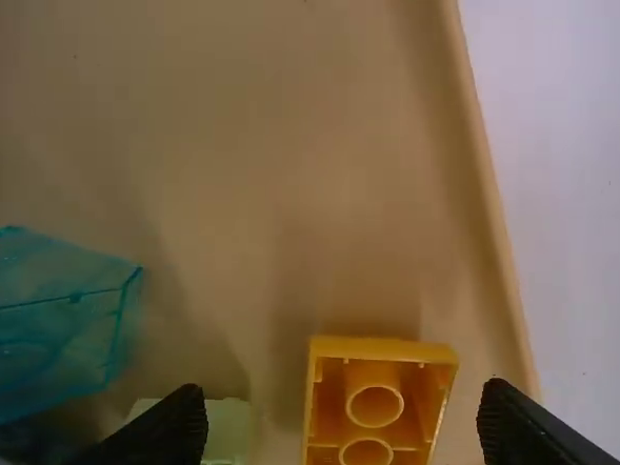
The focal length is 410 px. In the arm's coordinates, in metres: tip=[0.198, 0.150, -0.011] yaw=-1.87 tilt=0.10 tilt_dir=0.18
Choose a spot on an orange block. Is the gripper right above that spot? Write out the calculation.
Orange block: at (370, 447)
Spot straight below the gripper: (343, 405)
Gap right in the picture ≈ 0.006 m
Gap up in the picture ≈ -0.014 m
Picture right, in the arm's axes = (cos(yaw), sin(yaw)) = (cos(-1.87), sin(-1.87)) = (-0.295, -0.956)
Picture up, in the arm's axes = (-sin(yaw), cos(yaw)) = (0.956, -0.295)
Move = gap right × picture right + gap up × picture up = 0.006 × (-0.295, -0.956) + (-0.014) × (0.956, -0.295) = (-0.015, -0.002) m
New position = tip + move = (0.198, 0.150) + (-0.015, -0.002) = (0.183, 0.148) m
Length of the move = √((-0.015)² + (-0.002)²) = 0.015 m
Lined up (within 0.02 m)? 0.015 < 0.02, so yes
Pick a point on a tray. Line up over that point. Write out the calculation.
Tray: at (334, 188)
Spot straight below the gripper: (343, 405)
Gap right in the picture ≈ -0.003 m
Gap up in the picture ≈ 0.047 m
Picture right, in the arm's axes = (cos(yaw), sin(yaw)) = (cos(-1.87), sin(-1.87)) = (-0.295, -0.956)
Picture up, in the arm's axes = (-sin(yaw), cos(yaw)) = (0.956, -0.295)
Move = gap right × picture right + gap up × picture up = -0.003 × (-0.295, -0.956) + 0.047 × (0.956, -0.295) = (0.046, -0.011) m
New position = tip + move = (0.198, 0.150) + (0.046, -0.011) = (0.244, 0.139) m
Length of the move = √(0.046² + (-0.011)²) = 0.047 m
Lined up to begin with (within 0.02 m)? 0.047 ≥ 0.02, so no
